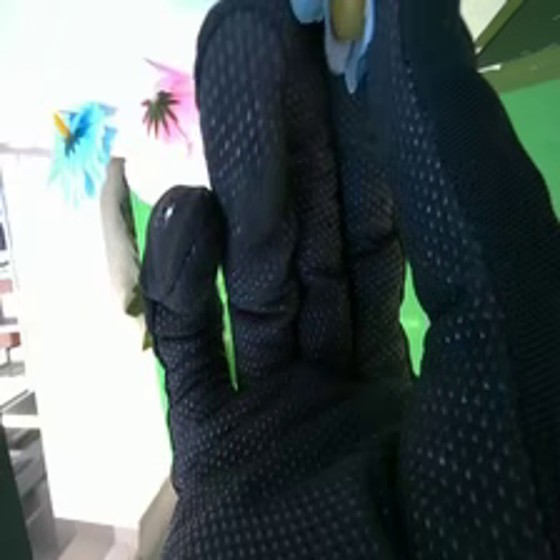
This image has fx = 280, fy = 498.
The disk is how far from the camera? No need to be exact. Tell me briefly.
No disk in view, so I can't say.
